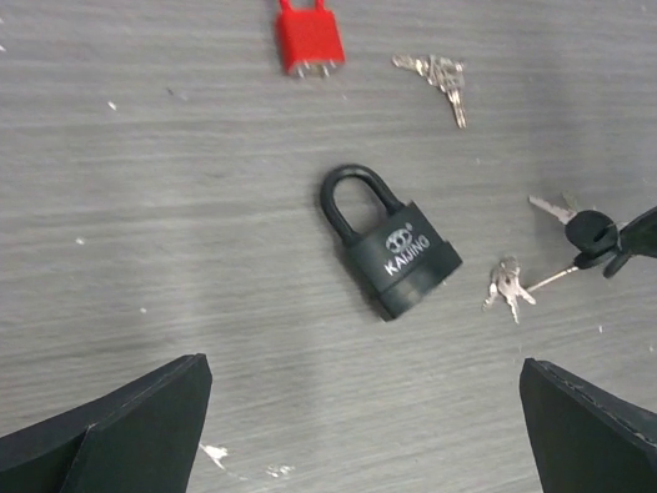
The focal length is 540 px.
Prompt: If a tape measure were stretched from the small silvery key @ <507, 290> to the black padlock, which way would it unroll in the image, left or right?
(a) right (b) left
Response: b

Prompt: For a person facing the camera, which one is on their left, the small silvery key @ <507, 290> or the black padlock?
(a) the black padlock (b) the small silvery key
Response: b

